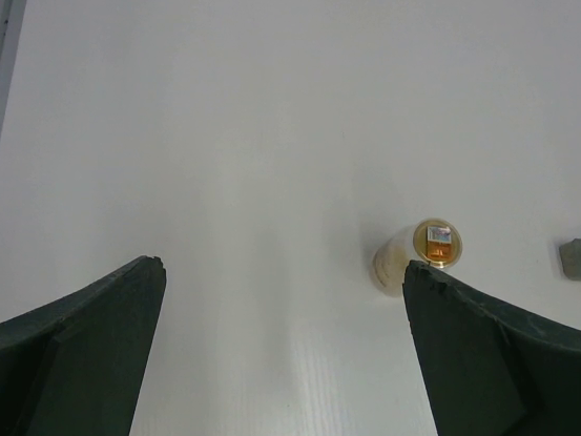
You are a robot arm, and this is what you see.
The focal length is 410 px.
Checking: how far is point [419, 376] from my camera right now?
356 mm
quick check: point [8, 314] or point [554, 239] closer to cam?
point [8, 314]
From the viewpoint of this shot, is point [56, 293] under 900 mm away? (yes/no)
yes
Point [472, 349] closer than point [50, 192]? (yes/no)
yes
